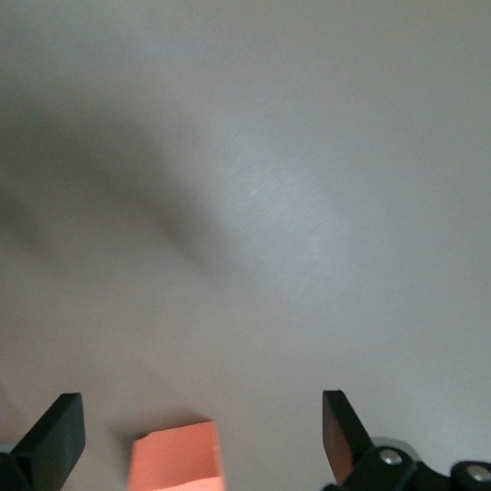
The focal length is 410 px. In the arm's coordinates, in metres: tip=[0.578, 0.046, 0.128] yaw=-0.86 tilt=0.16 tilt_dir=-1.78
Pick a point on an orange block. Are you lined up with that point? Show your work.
Orange block: at (174, 462)
Spot straight below the gripper: (195, 289)
Gap right in the image ~ -0.020 m
Gap up in the image ~ -0.116 m
Image right, in the arm's axes = (cos(yaw), sin(yaw)) = (cos(-0.86), sin(-0.86)) = (0.652, -0.758)
Image up, in the arm's axes = (-sin(yaw), cos(yaw)) = (0.758, 0.652)
Move = gap right * image right + gap up * image up = -0.020 * (0.652, -0.758) + (-0.116) * (0.758, 0.652) = (-0.101, -0.060) m
Goal = tip + move = (0.578, 0.046) + (-0.101, -0.060) = (0.477, -0.014) m
Length of the move = sqrt((-0.101)**2 + (-0.060)**2) = 0.117 m
Lined up (within 0.02 m)? 0.117 >= 0.02, so no
